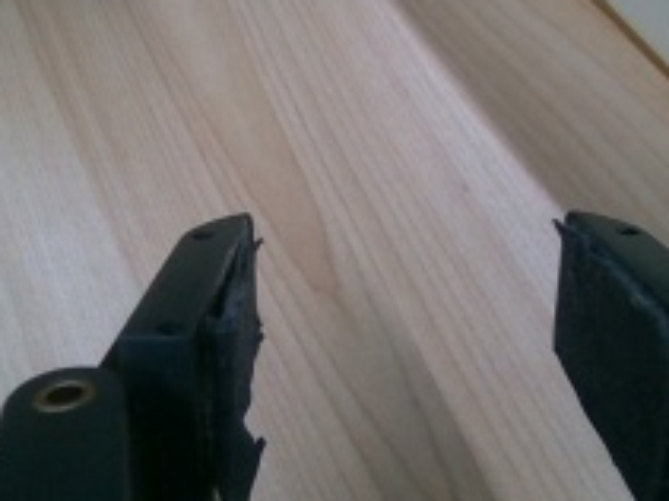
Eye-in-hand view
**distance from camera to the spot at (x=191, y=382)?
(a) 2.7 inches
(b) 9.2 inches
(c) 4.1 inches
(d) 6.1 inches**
a

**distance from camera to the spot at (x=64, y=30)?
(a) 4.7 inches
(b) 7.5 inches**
b

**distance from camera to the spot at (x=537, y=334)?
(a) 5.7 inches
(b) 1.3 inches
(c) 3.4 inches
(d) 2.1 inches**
a

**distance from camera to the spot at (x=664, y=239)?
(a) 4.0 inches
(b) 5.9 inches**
b

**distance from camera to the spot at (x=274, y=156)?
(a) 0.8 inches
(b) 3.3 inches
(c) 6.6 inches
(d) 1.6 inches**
c

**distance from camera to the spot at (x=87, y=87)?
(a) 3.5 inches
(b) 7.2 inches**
b

